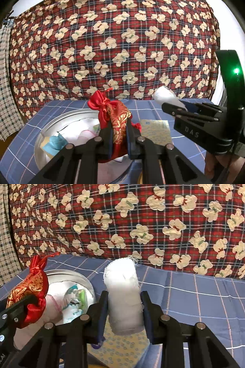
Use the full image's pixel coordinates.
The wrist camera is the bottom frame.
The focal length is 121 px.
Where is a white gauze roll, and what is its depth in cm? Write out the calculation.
Pixel: (123, 297)
Edge pixels: (108, 298), (140, 294)
Span in the image = sqrt((140 - 108)**2 + (298 - 294)**2) = 32 px
Actual span ~ 2.9 cm
Depth = focal length * actual span / span in the image = 121 * 2.9 / 32 = 11.0 cm
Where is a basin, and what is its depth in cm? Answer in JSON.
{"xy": [75, 277], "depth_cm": 32.7}
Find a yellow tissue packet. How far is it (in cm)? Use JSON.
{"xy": [122, 350], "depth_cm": 14.4}
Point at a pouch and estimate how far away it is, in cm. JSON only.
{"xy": [29, 291], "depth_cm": 10.2}
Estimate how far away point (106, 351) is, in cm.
14.4
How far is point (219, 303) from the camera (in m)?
0.257
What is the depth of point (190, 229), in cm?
33.2
